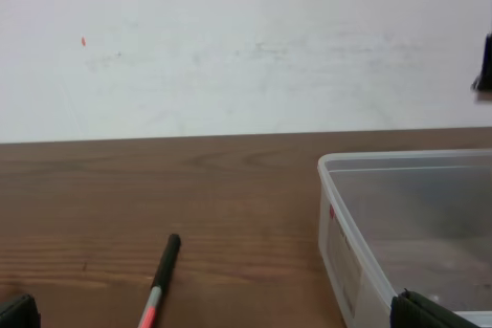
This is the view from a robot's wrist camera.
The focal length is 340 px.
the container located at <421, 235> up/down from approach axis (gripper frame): 13.3 centimeters down
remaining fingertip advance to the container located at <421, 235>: 23.6 centimeters
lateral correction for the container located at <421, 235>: right
